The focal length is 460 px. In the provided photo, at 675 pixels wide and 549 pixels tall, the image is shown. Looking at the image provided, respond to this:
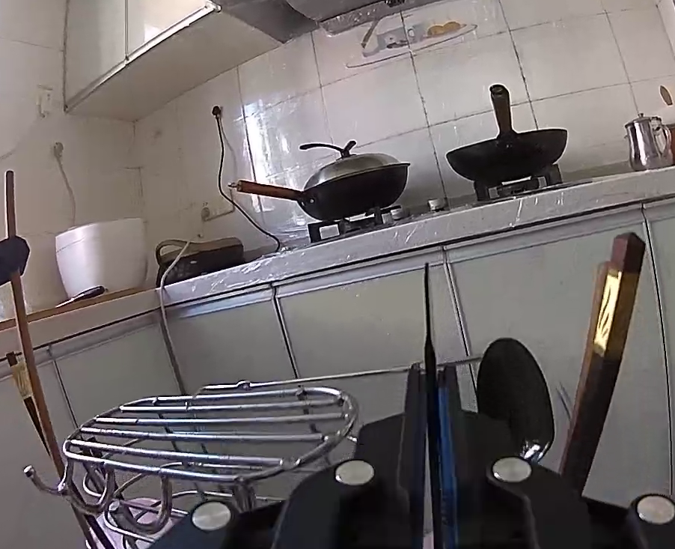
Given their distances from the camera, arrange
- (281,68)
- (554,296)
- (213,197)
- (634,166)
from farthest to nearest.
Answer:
(213,197)
(281,68)
(634,166)
(554,296)

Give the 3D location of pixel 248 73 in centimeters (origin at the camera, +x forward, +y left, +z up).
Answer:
(160.1, 36.1, 73.7)

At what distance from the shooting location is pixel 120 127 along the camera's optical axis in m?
1.794

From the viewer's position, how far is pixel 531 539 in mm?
58

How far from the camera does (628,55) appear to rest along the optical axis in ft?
3.546

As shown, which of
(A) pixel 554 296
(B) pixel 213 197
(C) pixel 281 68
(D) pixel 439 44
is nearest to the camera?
(A) pixel 554 296

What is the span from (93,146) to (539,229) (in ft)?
5.502

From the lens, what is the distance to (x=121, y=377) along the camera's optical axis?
999 millimetres

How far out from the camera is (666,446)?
724 millimetres

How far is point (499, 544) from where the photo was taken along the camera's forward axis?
64 mm

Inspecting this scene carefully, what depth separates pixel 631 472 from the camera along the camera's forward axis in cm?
76.2

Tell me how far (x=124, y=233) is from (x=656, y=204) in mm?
1339

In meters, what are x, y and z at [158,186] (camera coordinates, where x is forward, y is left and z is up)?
(1.833, 0.770, 0.358)

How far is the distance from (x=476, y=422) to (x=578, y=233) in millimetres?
773

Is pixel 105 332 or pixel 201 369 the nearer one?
pixel 105 332

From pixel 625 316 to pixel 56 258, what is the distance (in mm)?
1691

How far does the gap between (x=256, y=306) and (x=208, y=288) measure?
0.138m

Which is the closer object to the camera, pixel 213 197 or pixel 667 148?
pixel 667 148

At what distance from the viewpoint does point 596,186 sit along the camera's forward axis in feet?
2.351

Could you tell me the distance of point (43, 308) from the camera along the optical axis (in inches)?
51.29

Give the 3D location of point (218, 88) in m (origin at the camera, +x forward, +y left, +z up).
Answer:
(1.661, 0.489, 0.708)

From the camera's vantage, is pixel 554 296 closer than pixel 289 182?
Yes

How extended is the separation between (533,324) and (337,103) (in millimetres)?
1016
